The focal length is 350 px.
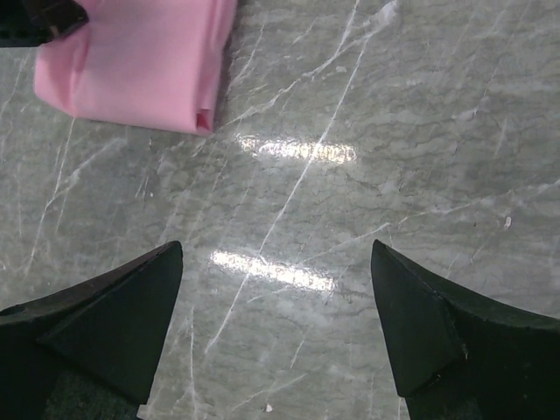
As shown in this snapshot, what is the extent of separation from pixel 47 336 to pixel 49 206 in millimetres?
446

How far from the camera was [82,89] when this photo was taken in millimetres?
353

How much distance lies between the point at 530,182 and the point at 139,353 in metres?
0.262

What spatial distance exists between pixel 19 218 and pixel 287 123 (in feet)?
1.306

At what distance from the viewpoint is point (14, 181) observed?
457mm

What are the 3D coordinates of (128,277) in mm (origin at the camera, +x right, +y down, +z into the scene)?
(-47, 21, 101)

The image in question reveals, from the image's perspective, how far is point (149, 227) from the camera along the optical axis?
37.1 centimetres

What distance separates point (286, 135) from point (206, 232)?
0.124m

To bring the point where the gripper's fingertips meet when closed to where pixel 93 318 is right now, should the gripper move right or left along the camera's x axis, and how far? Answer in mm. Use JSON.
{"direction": "left", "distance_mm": 41}

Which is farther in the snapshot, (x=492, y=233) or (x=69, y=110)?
(x=69, y=110)

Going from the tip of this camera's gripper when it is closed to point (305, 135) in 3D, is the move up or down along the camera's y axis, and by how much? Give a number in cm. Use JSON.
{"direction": "up", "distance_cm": 8.2}

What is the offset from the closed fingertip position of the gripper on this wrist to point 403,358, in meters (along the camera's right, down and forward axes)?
(0.042, 0.028, -0.043)

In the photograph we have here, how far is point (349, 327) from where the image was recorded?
0.291 meters

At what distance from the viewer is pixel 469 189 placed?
0.831 ft

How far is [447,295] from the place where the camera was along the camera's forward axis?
0.287ft

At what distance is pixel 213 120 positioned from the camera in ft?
1.090

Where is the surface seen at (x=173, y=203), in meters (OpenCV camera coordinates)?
(-0.117, -0.005, 0.357)

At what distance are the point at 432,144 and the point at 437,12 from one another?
10.0cm

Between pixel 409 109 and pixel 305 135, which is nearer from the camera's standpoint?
pixel 409 109

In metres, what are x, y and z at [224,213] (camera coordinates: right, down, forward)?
(-0.060, 0.005, 0.334)

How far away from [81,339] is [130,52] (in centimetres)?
33.3

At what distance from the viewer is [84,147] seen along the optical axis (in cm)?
40.5

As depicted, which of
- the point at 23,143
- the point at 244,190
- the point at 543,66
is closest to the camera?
the point at 543,66

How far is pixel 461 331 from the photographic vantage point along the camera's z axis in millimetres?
70

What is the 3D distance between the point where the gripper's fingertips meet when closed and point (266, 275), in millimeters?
176

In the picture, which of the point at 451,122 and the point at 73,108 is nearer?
the point at 451,122

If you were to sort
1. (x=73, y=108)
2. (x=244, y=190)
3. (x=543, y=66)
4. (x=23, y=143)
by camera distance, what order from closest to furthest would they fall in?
(x=543, y=66) < (x=244, y=190) < (x=73, y=108) < (x=23, y=143)
